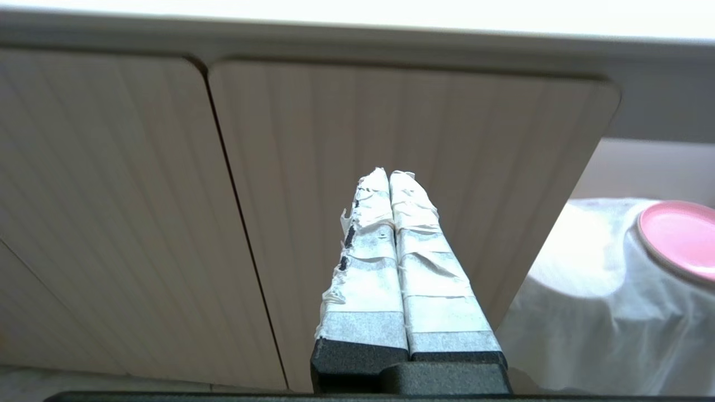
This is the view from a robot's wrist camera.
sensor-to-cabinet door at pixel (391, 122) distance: 0.372 m
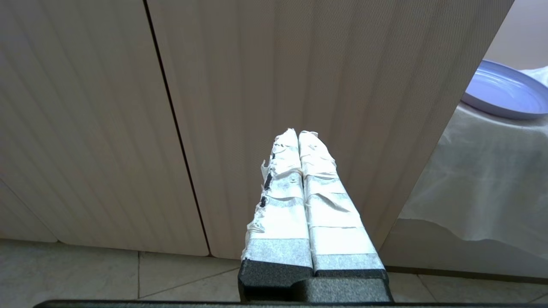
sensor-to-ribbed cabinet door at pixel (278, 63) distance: 0.356 m
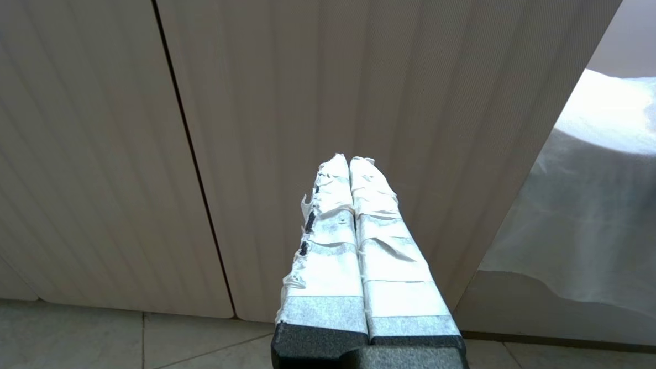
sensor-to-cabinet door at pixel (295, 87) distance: 0.370 m
